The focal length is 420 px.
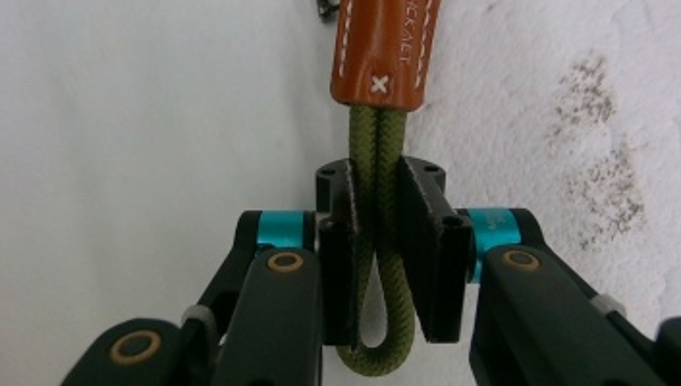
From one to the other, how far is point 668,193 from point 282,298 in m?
0.12

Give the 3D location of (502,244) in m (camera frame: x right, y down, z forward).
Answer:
(0.029, 0.009, 0.076)

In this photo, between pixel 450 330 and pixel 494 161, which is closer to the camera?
pixel 450 330

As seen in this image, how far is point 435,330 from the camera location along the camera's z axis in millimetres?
76

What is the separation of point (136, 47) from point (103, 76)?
0.041 feet

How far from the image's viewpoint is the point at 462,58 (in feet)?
0.39

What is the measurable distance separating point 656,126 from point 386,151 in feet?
0.28

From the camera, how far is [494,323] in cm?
6.6

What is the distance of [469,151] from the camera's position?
119 mm

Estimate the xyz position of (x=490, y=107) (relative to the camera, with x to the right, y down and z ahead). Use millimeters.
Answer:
(43, -24, 119)

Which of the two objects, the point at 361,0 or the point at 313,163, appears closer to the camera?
the point at 361,0

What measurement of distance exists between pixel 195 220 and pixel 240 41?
53mm

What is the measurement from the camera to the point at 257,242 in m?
0.08

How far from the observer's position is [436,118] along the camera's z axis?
4.68 inches

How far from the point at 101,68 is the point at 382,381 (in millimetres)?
120

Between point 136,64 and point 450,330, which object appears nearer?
point 450,330

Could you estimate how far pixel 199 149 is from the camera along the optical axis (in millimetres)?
118

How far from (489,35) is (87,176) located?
0.398 ft

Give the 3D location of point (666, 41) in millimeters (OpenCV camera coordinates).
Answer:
(93, -43, 119)

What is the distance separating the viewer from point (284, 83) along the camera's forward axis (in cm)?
11.8

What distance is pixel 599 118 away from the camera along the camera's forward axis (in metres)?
0.12
